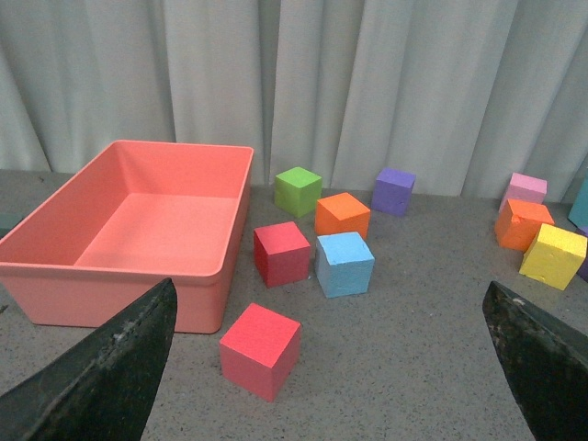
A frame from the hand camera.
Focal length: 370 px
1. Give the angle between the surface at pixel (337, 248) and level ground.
0 degrees.
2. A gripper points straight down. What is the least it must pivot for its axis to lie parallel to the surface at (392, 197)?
4 degrees.
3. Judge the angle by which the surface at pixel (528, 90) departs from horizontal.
90 degrees.
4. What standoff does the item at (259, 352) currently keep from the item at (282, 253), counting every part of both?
9.0 cm.
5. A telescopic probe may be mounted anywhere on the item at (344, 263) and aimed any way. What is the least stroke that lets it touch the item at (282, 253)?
1.0 cm.
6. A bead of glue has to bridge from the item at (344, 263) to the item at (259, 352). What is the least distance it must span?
10.3 cm.
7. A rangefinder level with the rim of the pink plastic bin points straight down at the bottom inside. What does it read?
10.1 cm.
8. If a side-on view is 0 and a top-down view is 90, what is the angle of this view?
33 degrees.
